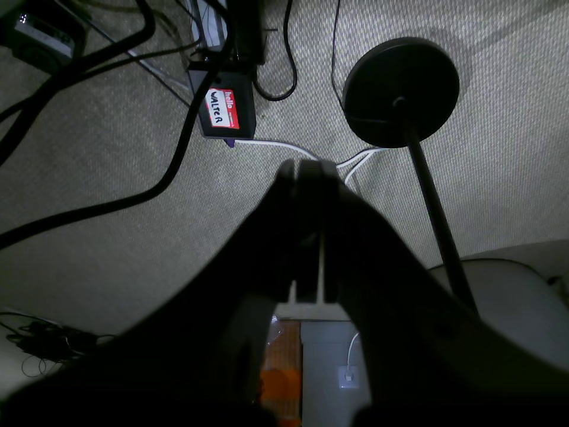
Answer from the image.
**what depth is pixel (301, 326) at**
158.5 centimetres or so.

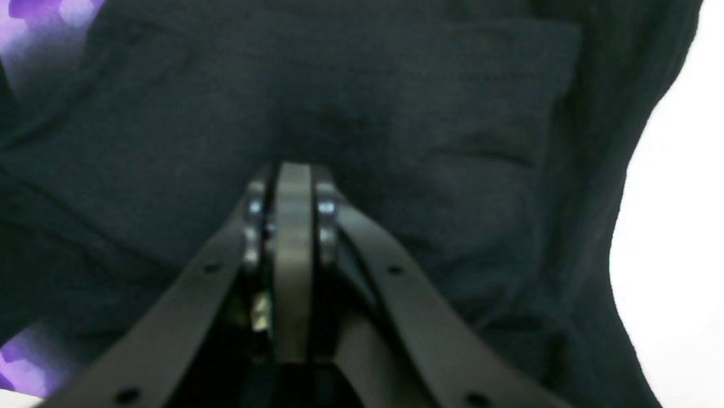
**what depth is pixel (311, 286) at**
9.6 centimetres or so.

